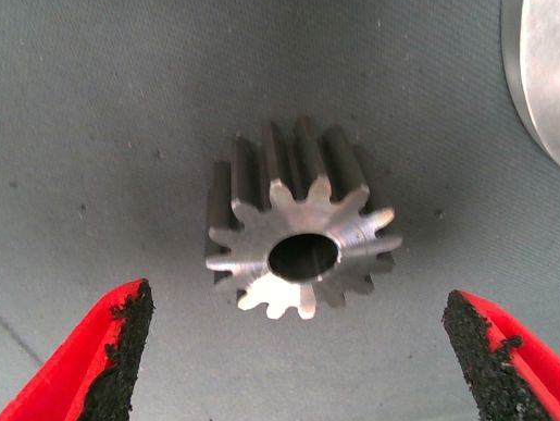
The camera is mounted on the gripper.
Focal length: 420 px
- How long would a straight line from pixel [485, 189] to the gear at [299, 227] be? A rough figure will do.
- Roughly 6 centimeters in a straight line.
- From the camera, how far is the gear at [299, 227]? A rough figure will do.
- 8 centimeters or so.
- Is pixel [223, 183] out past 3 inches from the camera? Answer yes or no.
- yes
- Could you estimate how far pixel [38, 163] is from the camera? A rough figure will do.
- Its depth is about 10 centimeters.
